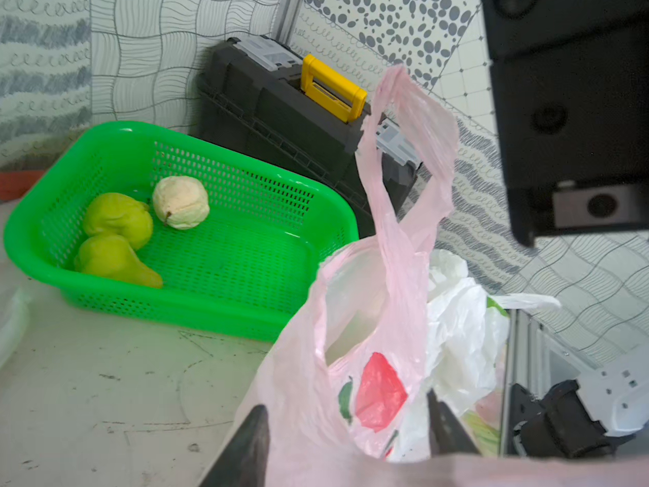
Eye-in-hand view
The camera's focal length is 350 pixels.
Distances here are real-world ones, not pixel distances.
Operator: From point [637, 270], how far is point [99, 463]? A rough figure will do.
Robot: 0.83 meters.
Operator: please estimate depth for point [357, 10]
A rough figure will do.
Robot: 0.65 meters.
Operator: When you look at this photo, can you tell me which of the two, point [637, 270] or point [99, 463], is positioned farther away from the camera that took it?
Robot: Point [637, 270].
Operator: If I drew a straight line from point [48, 386] to point [499, 237], how long would it be? A rough figure will do.
Robot: 0.73 meters.
Operator: Can you tell how far point [48, 386] is from the camera? A rough figure will do.
Robot: 0.36 meters.
